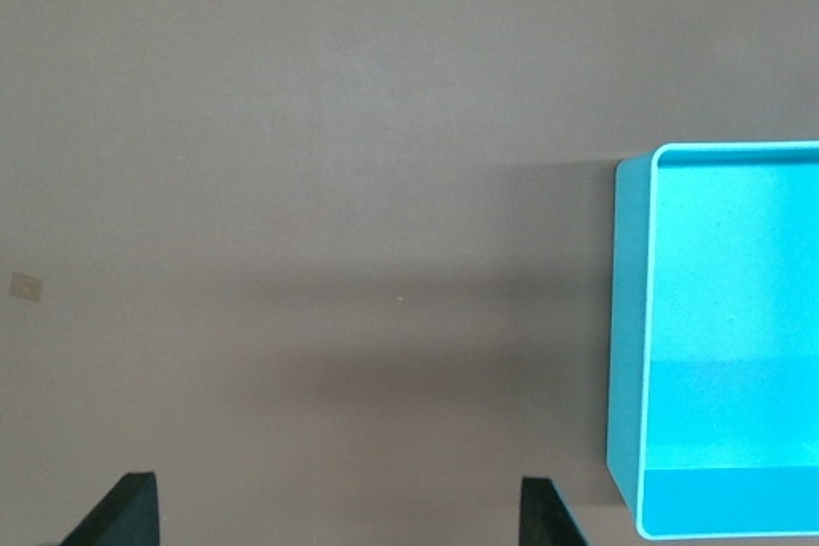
Prompt: whats the distance to the teal bin at (626, 330) from the gripper fingers
Response: That's about 42.5 centimeters.

